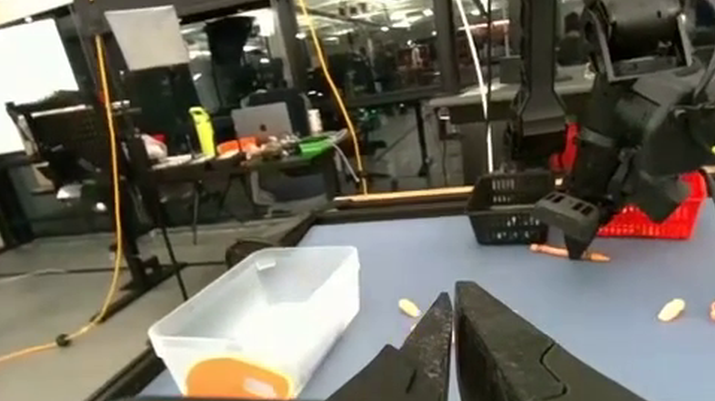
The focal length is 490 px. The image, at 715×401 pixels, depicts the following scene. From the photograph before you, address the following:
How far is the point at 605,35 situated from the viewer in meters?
0.408

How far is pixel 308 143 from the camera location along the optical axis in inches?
90.67

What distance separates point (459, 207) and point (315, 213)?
0.813 ft

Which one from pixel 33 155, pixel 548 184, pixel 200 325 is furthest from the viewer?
pixel 33 155

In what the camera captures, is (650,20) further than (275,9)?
No

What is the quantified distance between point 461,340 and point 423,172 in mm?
3789

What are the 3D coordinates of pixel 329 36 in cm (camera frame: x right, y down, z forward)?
(-19.7, -119.5, 361.9)

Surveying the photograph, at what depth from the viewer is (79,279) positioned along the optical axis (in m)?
3.476

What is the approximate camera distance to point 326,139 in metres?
2.403

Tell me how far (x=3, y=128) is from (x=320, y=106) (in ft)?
8.576

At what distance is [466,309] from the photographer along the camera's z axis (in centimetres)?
8.9

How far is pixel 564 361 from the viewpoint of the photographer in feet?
0.218

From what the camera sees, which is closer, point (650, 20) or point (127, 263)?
point (650, 20)

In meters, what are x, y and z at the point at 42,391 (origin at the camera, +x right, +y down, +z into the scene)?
(-1.342, 0.820, 2.127)

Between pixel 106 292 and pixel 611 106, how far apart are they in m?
3.304

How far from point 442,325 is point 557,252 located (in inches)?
20.47

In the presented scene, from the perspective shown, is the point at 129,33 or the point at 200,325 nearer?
the point at 200,325

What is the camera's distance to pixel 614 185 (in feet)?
1.496

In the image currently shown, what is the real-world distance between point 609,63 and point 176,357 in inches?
17.12

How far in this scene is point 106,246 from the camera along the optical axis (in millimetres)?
4105

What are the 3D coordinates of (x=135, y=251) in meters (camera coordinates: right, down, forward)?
(-1.334, 0.310, 3.015)

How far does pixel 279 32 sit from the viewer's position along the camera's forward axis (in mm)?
3557

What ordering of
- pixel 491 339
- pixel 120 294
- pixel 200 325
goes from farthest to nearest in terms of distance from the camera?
pixel 120 294 > pixel 200 325 > pixel 491 339
